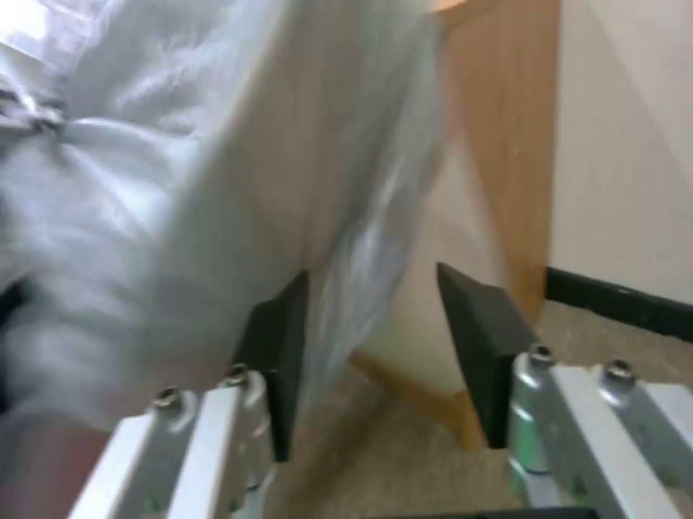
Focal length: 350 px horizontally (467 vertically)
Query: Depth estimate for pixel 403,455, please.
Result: 0.54 m
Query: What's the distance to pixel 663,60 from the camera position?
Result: 0.46 m
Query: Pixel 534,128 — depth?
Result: 0.50 m
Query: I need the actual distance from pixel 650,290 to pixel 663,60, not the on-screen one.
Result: 0.27 m
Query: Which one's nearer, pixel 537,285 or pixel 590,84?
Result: Pixel 590,84
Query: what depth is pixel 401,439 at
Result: 0.55 m
